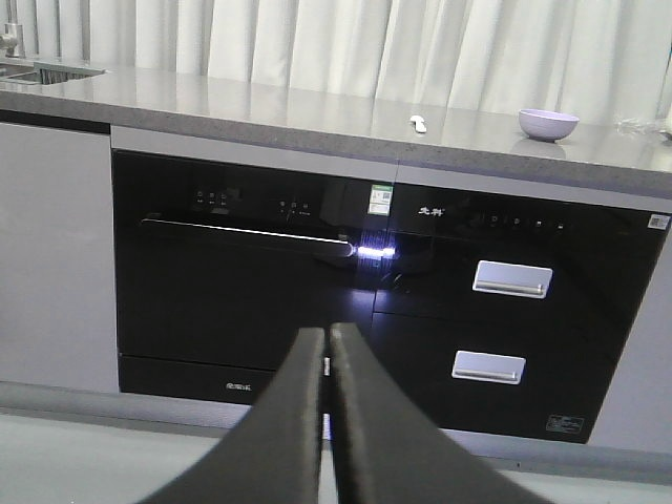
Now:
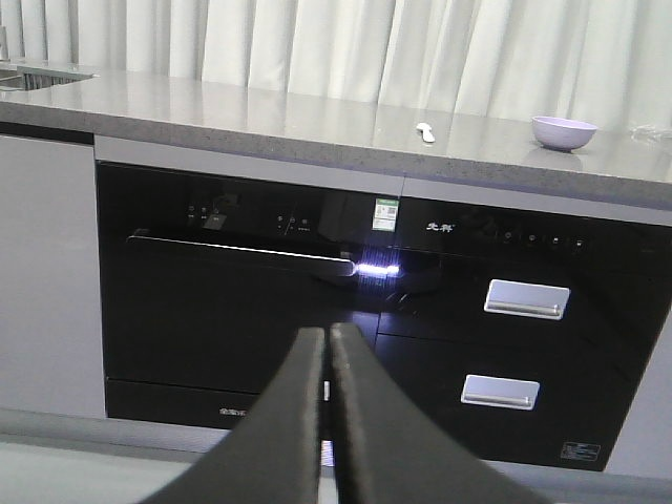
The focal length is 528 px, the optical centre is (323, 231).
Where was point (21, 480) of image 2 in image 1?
[39, 450]
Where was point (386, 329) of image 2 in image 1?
[382, 307]
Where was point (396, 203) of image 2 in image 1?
[390, 188]
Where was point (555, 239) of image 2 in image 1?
[539, 223]
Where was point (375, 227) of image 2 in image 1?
[371, 211]
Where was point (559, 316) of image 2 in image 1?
[542, 295]
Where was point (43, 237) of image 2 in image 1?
[62, 221]
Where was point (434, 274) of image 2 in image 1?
[426, 256]
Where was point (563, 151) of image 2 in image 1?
[547, 141]
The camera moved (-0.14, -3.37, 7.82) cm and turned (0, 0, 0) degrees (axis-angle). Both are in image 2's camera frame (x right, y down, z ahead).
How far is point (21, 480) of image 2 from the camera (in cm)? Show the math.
Same point in image 1: (39, 450)
Lens distortion: small
With the camera's turn undone = (39, 450) rotated by (0, 0, 0) degrees = (39, 450)
Disparity in y = 450 - 480 = -30 px
Pixels from centre = 450 - 231 = 219 px
Depth = (focal length · move down - pixels from centre · move ahead) / disparity = (528 · (-3.37) - 219 · 7.82) / (-30) = (-1779.36 - 1712.58) / (-30) = -3491.94 / (-30) = 116.4 cm
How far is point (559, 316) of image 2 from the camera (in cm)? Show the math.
Same point in image 1: (542, 295)
Lens distortion: small
With the camera's turn undone = (542, 295) rotated by (0, 0, 0) degrees = (542, 295)
Disparity in y = 295 - 316 = -21 px
Pixels from centre = 295 - 231 = 64 px
Depth = (focal length · move down - pixels from centre · move ahead) / disparity = (528 · (-3.37) - 64 · 7.82) / (-21) = (-1779.36 - 500.48) / (-21) = -2279.84 / (-21) = 108.6 cm
